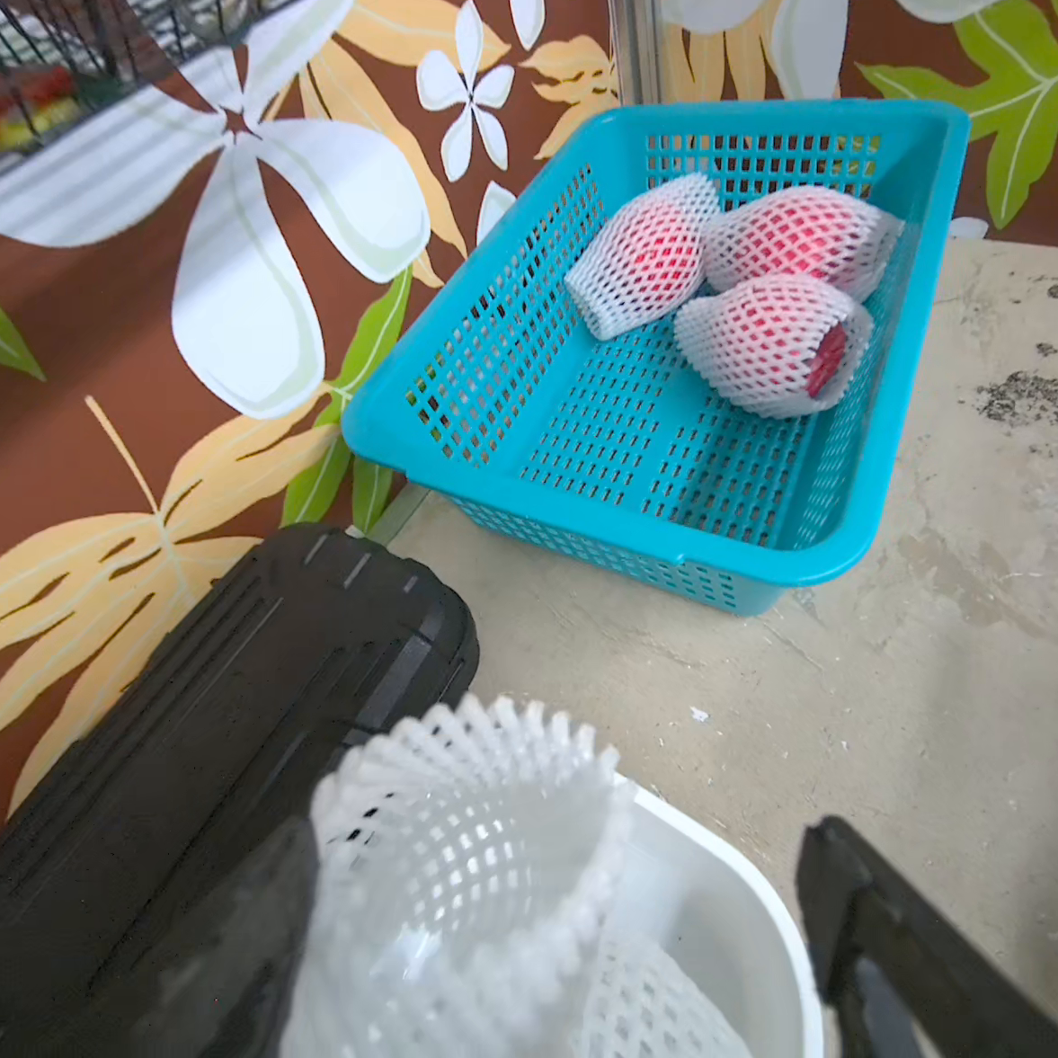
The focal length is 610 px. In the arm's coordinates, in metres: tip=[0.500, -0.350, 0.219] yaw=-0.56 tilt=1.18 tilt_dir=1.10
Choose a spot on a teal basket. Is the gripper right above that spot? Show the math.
Teal basket: at (583, 445)
Spot straight below the gripper: (671, 978)
Error right in the picture ≈ -0.027 m
Error up in the picture ≈ 0.280 m
Picture right, in the arm's axes = (cos(yaw), sin(yaw)) = (cos(-0.56), sin(-0.56)) = (0.847, -0.531)
Picture up, in the arm's axes = (-sin(yaw), cos(yaw)) = (0.531, 0.847)
Move = error right × picture right + error up × picture up = -0.027 × (0.847, -0.531) + 0.280 × (0.531, 0.847) = (0.126, 0.251) m
Goal = tip + move = (0.500, -0.350) + (0.126, 0.251) = (0.626, -0.099) m
Distance to move = √(0.126² + 0.251²) = 0.281 m
Lined up (within 0.02 m)? 0.281 ≥ 0.02, so no
